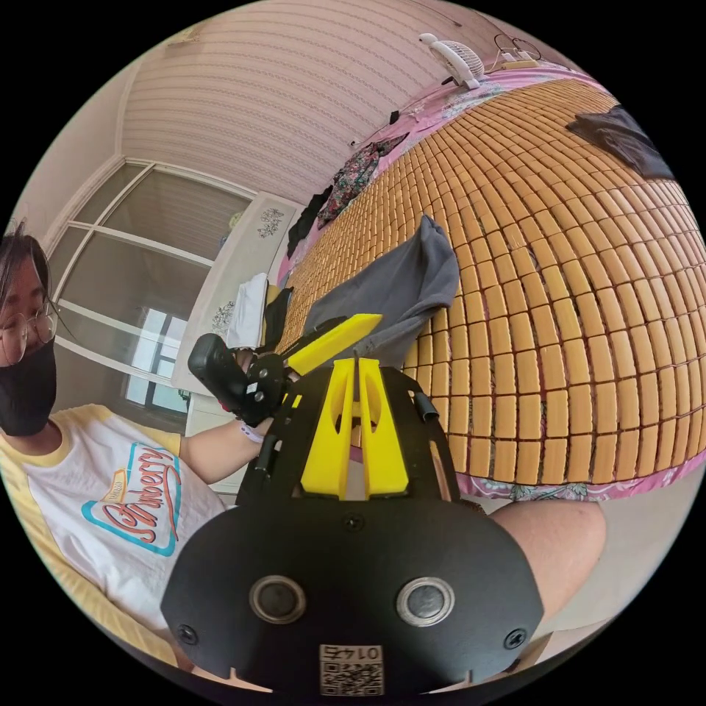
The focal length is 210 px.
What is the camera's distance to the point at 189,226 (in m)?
1.248

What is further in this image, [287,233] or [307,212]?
[287,233]

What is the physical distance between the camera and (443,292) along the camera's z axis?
8.43 inches

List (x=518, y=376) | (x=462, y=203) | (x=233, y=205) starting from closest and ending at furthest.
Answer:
(x=518, y=376)
(x=462, y=203)
(x=233, y=205)

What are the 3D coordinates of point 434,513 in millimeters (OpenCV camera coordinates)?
(22, 41, 44)

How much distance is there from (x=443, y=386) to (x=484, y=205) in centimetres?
25.2

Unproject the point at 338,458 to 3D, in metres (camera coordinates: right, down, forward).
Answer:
(-0.004, 0.034, 0.066)

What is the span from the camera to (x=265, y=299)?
32.55 inches

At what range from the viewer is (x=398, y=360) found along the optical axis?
0.838ft

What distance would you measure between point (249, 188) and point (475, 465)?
7.760 feet

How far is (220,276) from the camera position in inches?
46.31

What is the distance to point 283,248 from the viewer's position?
4.707 ft

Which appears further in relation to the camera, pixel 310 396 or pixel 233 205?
pixel 233 205

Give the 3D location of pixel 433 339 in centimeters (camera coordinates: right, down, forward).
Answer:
(9.8, -2.4, 23.2)

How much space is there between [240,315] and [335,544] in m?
0.912

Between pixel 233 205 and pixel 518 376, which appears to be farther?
pixel 233 205

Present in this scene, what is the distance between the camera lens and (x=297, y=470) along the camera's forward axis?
6.1 centimetres

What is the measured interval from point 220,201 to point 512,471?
244.3 centimetres

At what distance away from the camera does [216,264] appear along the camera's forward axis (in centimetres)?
117.2

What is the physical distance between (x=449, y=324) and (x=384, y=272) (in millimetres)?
168

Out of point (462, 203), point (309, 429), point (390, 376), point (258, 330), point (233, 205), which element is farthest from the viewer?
point (233, 205)

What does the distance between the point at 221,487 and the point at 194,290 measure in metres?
1.463

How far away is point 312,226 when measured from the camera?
113.2 cm
